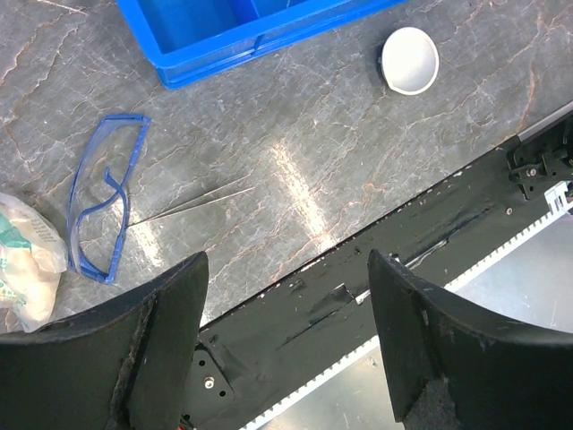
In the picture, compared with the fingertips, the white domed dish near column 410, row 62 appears higher.
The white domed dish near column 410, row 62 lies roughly 30.1 cm from the fingertips.
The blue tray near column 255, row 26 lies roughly 18.3 cm from the fingertips.
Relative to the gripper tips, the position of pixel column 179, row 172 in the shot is higher.
